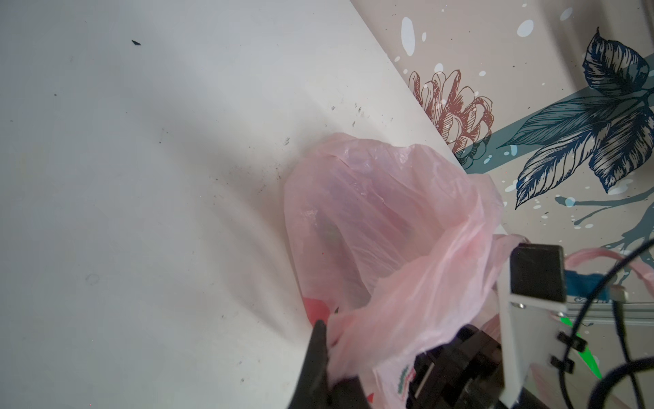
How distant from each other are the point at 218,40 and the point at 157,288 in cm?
23.2

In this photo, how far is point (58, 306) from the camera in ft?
0.414

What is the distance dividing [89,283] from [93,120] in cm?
10.2

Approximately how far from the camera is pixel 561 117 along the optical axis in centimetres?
46.6

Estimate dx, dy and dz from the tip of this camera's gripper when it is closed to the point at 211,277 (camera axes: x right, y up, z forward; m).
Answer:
(-0.087, -0.005, 0.081)

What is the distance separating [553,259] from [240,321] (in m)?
0.216

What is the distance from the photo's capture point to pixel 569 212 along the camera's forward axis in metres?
0.576

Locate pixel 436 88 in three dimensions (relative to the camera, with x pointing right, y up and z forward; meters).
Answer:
(0.250, 0.234, 0.518)

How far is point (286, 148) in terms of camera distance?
255 mm

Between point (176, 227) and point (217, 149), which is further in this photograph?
point (217, 149)

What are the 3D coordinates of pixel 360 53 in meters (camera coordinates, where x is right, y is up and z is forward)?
(0.065, 0.254, 0.427)

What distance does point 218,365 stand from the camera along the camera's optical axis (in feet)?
0.534

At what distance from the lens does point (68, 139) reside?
0.485 feet

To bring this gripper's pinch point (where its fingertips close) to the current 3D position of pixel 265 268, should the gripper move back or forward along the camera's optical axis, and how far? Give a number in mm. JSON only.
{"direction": "forward", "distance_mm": 109}

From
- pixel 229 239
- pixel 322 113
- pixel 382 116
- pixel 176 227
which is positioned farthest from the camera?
pixel 382 116

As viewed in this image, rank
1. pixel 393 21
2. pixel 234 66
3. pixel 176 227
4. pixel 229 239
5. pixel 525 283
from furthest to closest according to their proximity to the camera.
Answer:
pixel 393 21
pixel 234 66
pixel 229 239
pixel 176 227
pixel 525 283

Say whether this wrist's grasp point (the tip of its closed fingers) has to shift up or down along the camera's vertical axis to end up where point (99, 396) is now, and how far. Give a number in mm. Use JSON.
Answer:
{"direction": "down", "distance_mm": 50}

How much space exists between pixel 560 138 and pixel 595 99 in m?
0.080

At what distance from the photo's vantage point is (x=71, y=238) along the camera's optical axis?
0.136 metres

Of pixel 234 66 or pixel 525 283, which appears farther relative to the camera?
pixel 234 66

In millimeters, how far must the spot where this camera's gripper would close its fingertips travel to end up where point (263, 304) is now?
116

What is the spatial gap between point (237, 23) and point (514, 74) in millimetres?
512

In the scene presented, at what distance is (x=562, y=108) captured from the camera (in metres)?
0.457

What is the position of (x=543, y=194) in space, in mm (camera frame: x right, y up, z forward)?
(546, 12, 574)

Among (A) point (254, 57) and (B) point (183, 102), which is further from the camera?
(A) point (254, 57)

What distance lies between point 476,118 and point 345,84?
35.2 centimetres

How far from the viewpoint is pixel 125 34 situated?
0.188m
